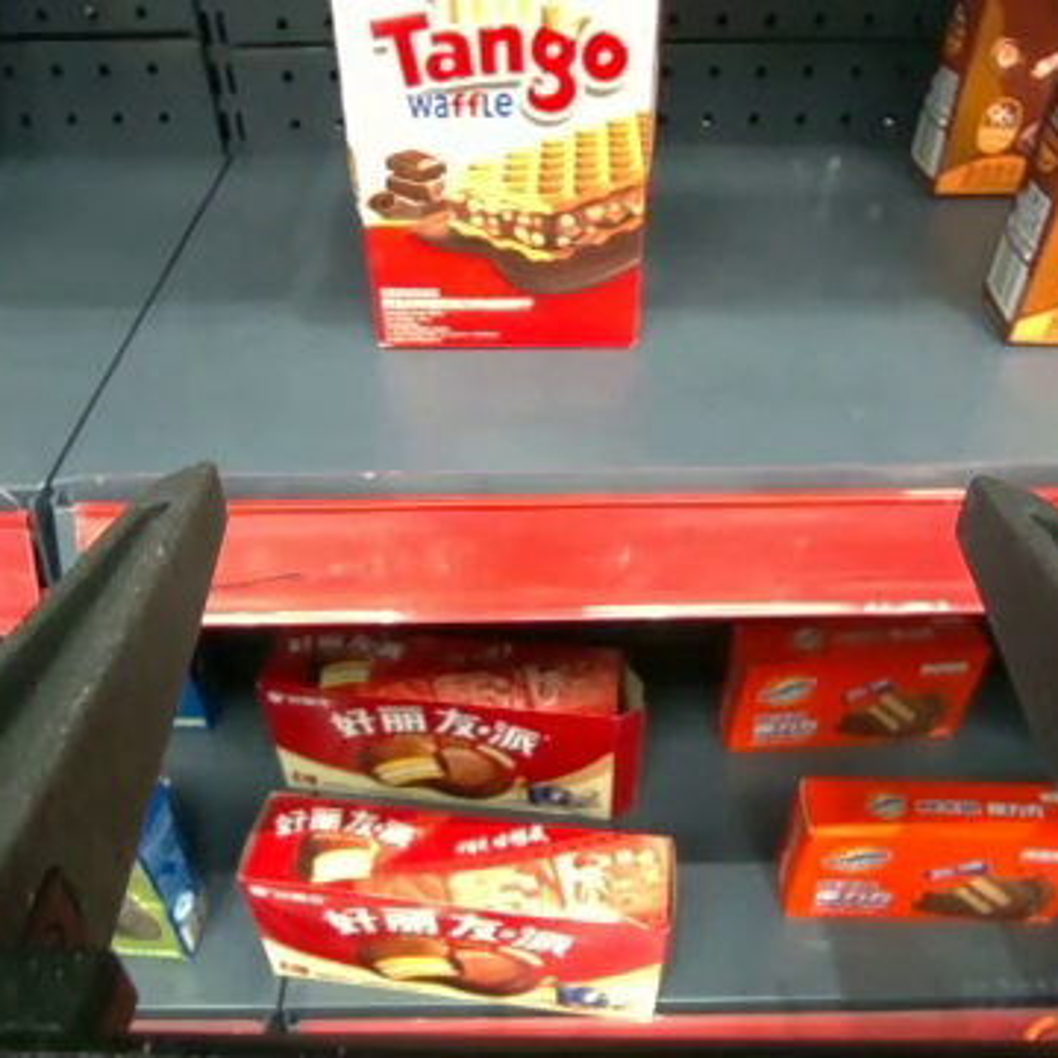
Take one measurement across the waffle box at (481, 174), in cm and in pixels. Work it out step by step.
True size ≈ 10.8 cm
Opposite edges: (354, 174), (648, 174)
Apparent size = 648 − 354 = 294 px
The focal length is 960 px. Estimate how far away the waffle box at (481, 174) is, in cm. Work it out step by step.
Depth = focal length × true size / apparent size = 960 × 10.8 / 294 = 35.3 cm
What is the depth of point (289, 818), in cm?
56.1
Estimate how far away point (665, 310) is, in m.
0.412
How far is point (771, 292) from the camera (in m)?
0.420
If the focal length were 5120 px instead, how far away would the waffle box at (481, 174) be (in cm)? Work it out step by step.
Depth = focal length × true size / apparent size = 5120 × 10.8 / 294 = 188.1 cm
